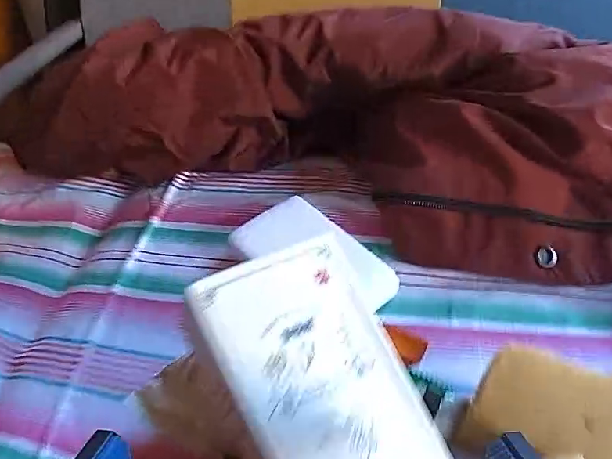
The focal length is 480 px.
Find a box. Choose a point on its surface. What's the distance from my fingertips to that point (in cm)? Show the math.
Where the fingertips would meet: pixel (311, 433), depth ≈ 12.9 cm
Box: pixel (350, 456), depth ≈ 13.5 cm
Ahead = object depth - fingertip depth = 13.5 - 12.9 = 0.6 cm
Right of the fingertips ≈ 1.1 cm
Down from the fingertips ≈ 0.9 cm
Distance = √(ahead² + right² + down²) = √(0.6² + 1.1² + 0.9²) = 1.5 cm
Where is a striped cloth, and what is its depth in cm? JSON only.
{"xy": [59, 311], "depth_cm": 29.5}
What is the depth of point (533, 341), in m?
0.26
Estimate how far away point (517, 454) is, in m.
0.10
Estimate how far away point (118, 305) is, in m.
0.29
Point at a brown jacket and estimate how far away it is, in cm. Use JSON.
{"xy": [524, 152], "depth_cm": 28.0}
